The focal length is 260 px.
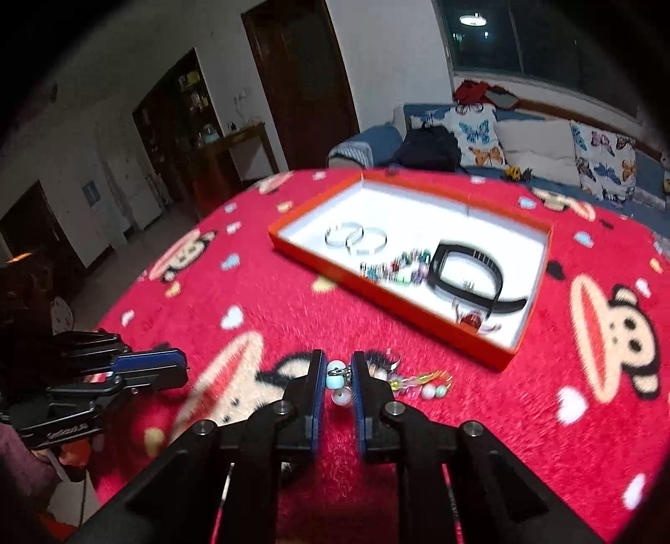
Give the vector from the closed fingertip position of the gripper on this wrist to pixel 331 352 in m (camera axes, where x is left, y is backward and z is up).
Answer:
(0.005, -0.076, -0.015)

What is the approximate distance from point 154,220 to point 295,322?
4.602 metres

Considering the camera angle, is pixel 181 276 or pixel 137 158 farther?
pixel 137 158

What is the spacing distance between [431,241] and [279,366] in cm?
21.0

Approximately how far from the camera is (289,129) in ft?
7.125

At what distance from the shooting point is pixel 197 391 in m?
0.200

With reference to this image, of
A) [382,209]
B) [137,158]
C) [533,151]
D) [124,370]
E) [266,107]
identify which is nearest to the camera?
[124,370]

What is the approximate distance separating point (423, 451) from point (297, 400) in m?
0.047

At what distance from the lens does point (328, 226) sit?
0.347 meters

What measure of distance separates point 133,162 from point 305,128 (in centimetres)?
312.0

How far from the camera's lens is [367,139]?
1.334 meters

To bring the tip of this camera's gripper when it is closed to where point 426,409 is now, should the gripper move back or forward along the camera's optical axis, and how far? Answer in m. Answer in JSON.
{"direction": "forward", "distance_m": 0.028}

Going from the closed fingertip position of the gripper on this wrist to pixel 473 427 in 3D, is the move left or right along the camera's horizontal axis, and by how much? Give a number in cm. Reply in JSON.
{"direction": "right", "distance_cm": 4.6}

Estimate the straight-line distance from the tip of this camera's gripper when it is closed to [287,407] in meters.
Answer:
0.053

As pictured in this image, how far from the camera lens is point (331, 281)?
27.0 centimetres

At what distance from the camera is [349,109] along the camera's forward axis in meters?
1.751

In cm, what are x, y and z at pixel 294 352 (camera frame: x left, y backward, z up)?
(3.5, -21.3, -5.4)

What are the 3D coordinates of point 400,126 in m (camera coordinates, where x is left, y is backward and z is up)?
(-0.469, -1.564, 1.188)

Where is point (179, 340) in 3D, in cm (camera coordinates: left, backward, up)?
(18.1, -25.4, -5.9)

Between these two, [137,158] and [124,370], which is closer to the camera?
[124,370]

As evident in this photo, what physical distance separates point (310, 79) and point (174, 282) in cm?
240.8

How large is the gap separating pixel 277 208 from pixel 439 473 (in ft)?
1.528

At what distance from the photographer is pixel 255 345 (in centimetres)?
22.8

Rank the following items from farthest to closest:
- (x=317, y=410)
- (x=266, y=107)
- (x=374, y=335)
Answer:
(x=266, y=107)
(x=374, y=335)
(x=317, y=410)

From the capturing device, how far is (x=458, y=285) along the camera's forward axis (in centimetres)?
20.4

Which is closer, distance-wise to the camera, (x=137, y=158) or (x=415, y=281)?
(x=415, y=281)

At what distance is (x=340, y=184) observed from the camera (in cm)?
37.5
